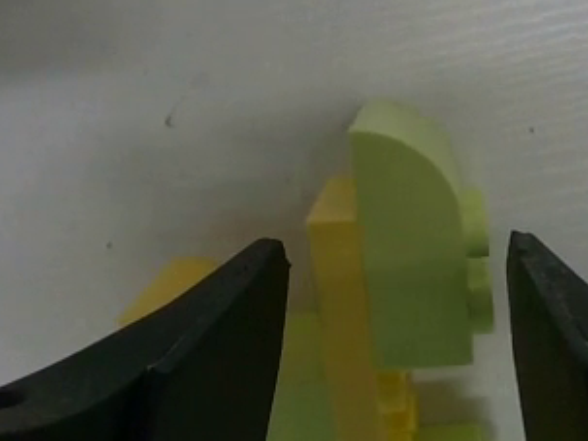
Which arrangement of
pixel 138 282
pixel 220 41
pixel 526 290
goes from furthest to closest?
pixel 138 282, pixel 220 41, pixel 526 290

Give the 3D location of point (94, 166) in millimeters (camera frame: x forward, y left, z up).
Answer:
(180, 44, 12)

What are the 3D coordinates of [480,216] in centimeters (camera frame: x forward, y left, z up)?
(14.2, -3.5, 0.1)

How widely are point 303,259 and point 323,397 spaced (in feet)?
0.12

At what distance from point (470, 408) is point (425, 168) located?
0.08 m

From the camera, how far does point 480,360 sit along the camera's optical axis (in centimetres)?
17.9

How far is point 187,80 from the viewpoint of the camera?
0.17m

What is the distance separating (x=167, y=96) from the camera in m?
0.17

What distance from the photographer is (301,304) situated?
7.16 inches

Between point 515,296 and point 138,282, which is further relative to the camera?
point 138,282

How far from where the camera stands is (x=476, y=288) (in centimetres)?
14.0

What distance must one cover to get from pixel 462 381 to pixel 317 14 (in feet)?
0.30

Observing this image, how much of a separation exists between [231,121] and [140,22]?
28 mm

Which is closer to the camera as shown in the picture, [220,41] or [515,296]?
[515,296]

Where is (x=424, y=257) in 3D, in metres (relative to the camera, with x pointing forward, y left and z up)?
(0.138, -0.024, -0.007)

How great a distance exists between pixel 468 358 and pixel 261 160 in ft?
0.21

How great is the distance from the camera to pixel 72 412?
73 millimetres

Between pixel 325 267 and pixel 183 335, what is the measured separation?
0.153 feet

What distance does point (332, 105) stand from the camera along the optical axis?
0.544ft

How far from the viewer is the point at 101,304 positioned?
0.19m

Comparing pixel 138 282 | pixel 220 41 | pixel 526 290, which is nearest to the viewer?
pixel 526 290

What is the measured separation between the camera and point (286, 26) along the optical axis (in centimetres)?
16.2

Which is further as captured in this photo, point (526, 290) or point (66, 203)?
point (66, 203)
